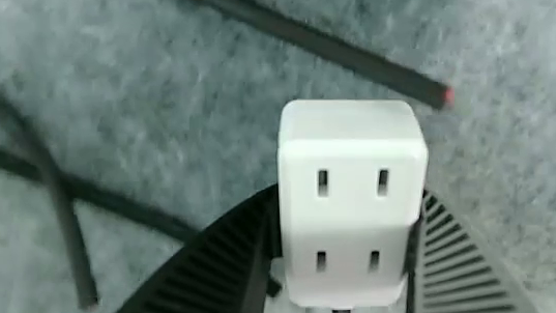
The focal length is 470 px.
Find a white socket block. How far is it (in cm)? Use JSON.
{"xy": [353, 157], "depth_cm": 9.9}
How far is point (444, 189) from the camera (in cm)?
14.5
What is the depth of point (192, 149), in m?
0.143
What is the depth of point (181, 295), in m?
0.089
